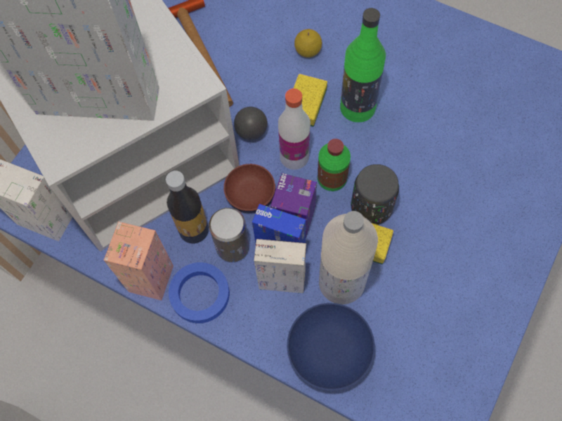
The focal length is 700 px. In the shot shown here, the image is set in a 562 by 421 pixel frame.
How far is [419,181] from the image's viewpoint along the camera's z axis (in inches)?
55.44

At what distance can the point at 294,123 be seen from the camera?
127.5 centimetres

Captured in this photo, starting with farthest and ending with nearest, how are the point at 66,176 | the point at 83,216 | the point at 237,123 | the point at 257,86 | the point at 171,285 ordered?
the point at 257,86
the point at 237,123
the point at 171,285
the point at 83,216
the point at 66,176

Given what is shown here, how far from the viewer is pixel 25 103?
1.146m

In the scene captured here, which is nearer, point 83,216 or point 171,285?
point 83,216

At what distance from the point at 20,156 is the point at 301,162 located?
58.4 centimetres

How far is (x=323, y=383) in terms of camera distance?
1.237 metres

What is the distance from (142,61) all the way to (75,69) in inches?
3.84

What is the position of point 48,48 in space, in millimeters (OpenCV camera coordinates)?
(-320, -223, 963)

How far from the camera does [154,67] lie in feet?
3.831

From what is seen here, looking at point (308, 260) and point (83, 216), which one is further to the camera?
point (308, 260)

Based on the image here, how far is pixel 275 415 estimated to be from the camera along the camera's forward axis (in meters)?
2.004

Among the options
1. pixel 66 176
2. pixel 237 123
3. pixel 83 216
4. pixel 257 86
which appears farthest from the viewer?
pixel 257 86

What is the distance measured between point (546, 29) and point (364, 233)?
1.791 meters

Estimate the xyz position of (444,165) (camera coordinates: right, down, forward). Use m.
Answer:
(0.332, -0.092, 1.421)

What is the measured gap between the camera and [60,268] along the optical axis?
219.2 cm

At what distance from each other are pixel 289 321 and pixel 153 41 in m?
0.556

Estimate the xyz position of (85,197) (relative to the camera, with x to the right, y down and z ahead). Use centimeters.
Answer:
(-34.6, -2.3, 123.9)

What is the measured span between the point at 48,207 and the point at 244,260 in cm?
37.6

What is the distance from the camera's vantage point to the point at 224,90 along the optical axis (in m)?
1.150

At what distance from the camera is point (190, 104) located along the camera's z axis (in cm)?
113.7

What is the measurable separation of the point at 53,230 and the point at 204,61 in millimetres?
453

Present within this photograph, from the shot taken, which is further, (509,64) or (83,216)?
(509,64)
